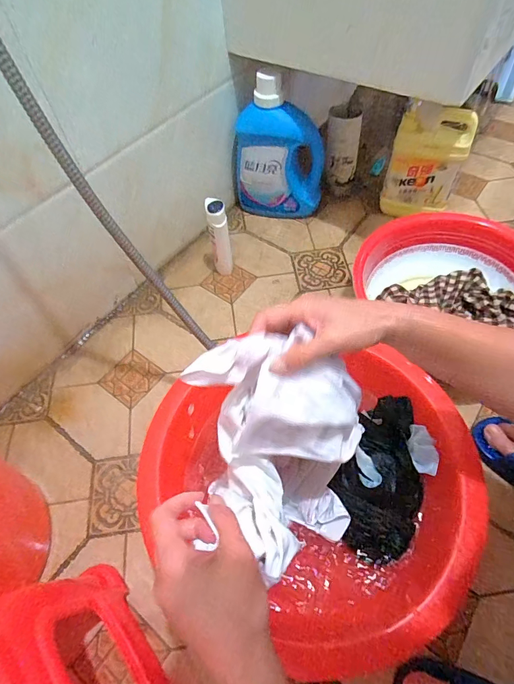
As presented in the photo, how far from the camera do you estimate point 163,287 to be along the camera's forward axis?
50.0cm

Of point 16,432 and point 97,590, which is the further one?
point 16,432

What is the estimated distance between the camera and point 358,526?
1.661 feet

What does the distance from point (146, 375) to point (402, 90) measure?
68.7 cm

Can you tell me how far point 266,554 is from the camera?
0.32 meters

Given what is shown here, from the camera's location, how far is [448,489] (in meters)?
0.49

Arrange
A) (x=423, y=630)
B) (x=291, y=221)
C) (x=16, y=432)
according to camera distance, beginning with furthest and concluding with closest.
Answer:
(x=291, y=221) → (x=16, y=432) → (x=423, y=630)

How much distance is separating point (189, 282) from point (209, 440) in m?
0.39

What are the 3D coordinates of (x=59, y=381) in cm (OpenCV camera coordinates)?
(-37.9, 7.6, 72.2)

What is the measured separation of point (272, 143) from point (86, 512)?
0.77m

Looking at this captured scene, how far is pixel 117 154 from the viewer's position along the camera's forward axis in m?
0.67

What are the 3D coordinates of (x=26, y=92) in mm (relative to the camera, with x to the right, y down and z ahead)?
(-203, -220, 333)

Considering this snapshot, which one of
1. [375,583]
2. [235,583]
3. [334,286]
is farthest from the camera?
[334,286]

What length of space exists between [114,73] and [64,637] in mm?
829

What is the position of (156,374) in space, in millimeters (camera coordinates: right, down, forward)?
(-193, 62, 725)

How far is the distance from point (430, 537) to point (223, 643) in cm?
36.0

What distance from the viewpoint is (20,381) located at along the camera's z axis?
69.8 cm

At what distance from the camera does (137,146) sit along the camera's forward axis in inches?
27.22

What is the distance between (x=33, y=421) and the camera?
2.254 ft

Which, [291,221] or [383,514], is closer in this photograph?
[383,514]

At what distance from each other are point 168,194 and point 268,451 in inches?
23.76

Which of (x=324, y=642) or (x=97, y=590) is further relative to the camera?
(x=97, y=590)

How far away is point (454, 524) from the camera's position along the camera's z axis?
49.1 cm
